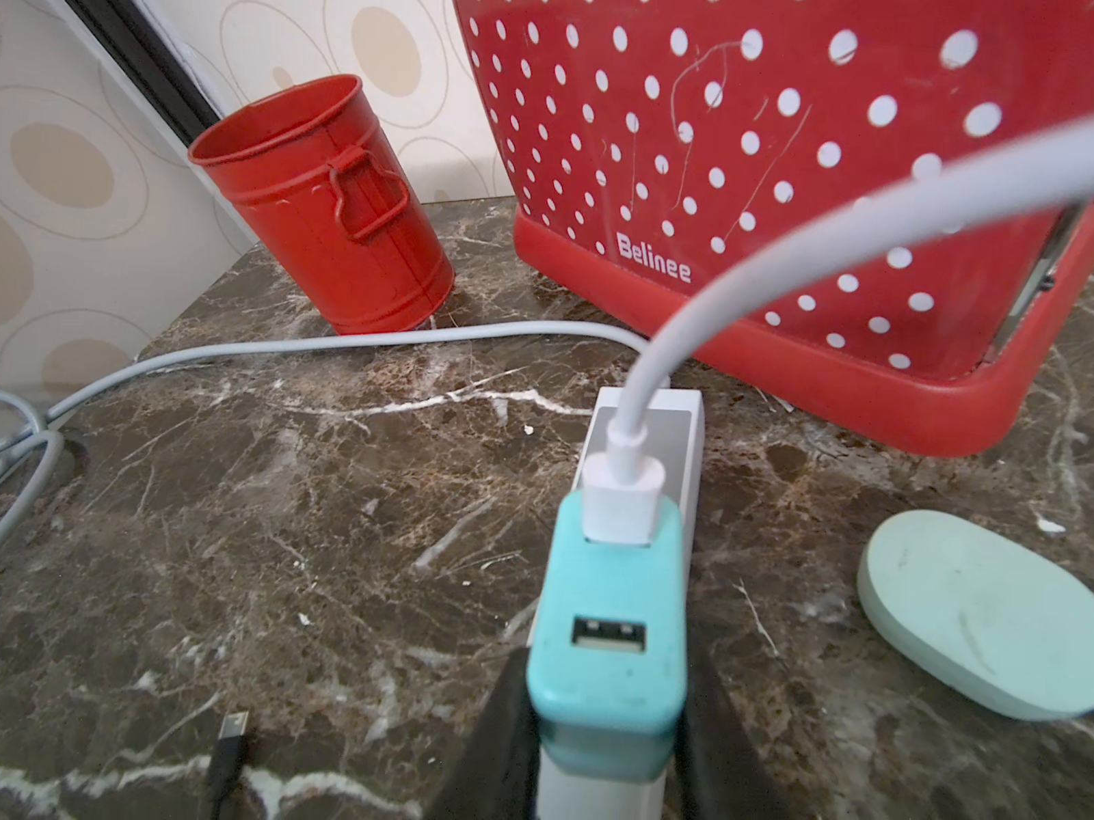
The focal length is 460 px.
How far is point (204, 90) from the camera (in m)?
0.429
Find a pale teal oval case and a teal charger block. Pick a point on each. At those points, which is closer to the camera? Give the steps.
Pale teal oval case: at (980, 610), depth ≈ 12.5 cm
Teal charger block: at (606, 664), depth ≈ 7.3 cm
Depths: 7.3 < 12.5
Closer to the camera: teal charger block
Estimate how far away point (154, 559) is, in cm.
23.3
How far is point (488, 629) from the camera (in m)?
0.176
